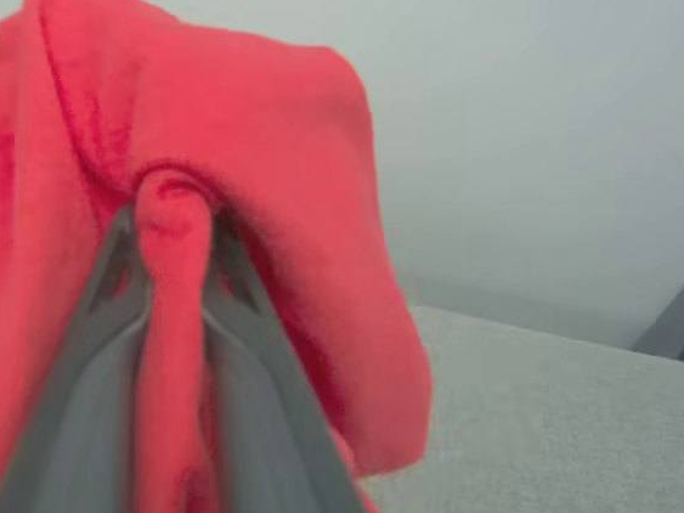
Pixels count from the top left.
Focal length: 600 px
What's the depth of the spot at pixel (559, 289) in this frame?
1: 80.4 centimeters 2: 47.3 centimeters 3: 27.9 centimeters
-> 1
Camera-wise, the spot at pixel (610, 223) or the spot at pixel (406, 22), which is closer?
1: the spot at pixel (610, 223) 2: the spot at pixel (406, 22)
-> 2
Tell me the distance between the camera and the spot at pixel (512, 289).
1: 81.5 centimeters 2: 283.5 centimeters 3: 43.7 centimeters 4: 152.0 centimeters
-> 1
For this image, is the camera closer to the spot at pixel (406, 247) or not, when compared with the spot at pixel (509, 15)?
1: No 2: Yes
-> 1
Give me the depth of the spot at pixel (496, 52).
1: 58.9 centimeters 2: 42.1 centimeters 3: 30.0 centimeters
-> 1
